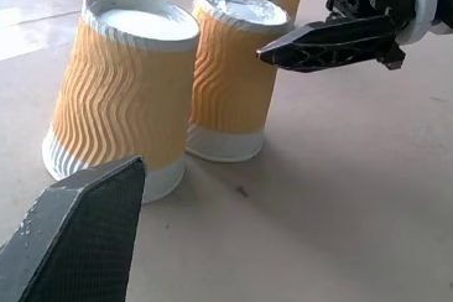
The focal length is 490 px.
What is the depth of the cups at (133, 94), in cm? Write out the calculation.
Real span ≈ 6.0 cm
Edge pixels: (63, 76), (190, 110)
Span in pixels = √((190 - 63)² + (110 - 76)²) = 131 px
Distance from the camera = focal length × real span / span in pixels = 490 × 6.0 / 131 = 22.4 cm
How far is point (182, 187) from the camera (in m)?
0.266
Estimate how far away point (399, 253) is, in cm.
27.6
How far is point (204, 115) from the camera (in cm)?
28.2
